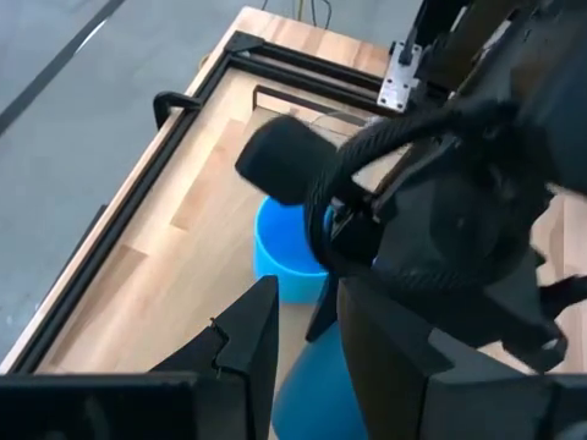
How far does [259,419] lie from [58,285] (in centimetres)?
51.4

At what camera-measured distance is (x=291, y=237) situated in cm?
37.9

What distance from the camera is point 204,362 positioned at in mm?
60

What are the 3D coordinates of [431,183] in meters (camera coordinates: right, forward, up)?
(0.056, 0.165, 0.015)

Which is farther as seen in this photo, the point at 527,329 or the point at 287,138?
the point at 287,138

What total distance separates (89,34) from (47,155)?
0.729 meters

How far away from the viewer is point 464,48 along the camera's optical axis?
0.553m

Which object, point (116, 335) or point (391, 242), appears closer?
point (391, 242)

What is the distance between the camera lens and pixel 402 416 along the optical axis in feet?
0.219

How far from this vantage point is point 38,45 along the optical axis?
1806 mm

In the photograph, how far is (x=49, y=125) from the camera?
1607 mm

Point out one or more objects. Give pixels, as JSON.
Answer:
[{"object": "blue mug", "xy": [286, 254]}]

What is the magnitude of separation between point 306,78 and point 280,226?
448 mm

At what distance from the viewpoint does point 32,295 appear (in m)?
1.285

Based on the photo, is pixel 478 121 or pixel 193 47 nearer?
pixel 478 121

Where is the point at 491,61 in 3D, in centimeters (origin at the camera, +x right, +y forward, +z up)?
(8.4, 17.2, 6.7)

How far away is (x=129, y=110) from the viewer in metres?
1.686
